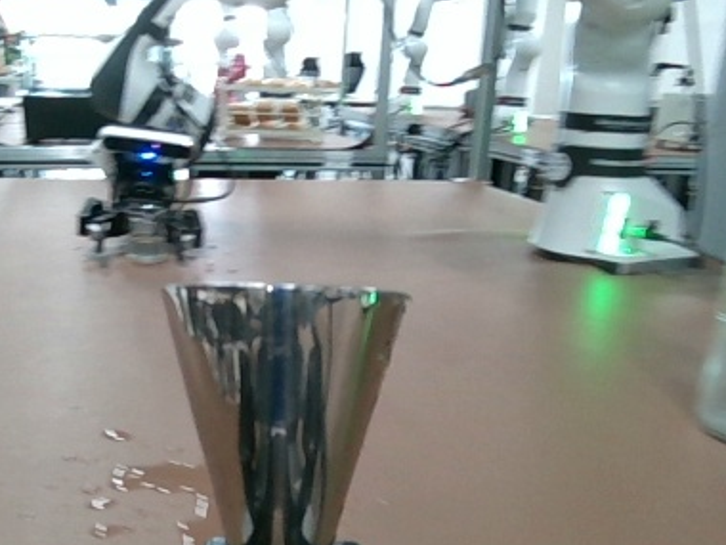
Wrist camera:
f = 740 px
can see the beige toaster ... N
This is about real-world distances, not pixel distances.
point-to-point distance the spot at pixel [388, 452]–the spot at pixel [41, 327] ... 35.0 centimeters
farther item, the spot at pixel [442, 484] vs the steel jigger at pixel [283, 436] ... The spot at pixel [442, 484]
